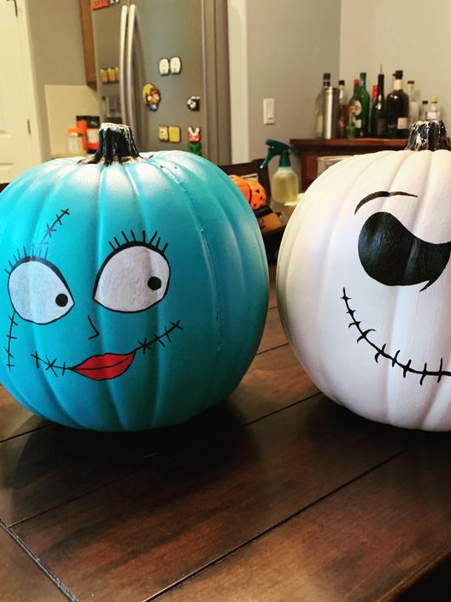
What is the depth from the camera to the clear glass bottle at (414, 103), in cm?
313.3
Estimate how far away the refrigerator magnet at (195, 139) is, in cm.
317.6
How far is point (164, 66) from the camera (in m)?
3.182
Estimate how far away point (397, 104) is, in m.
3.090
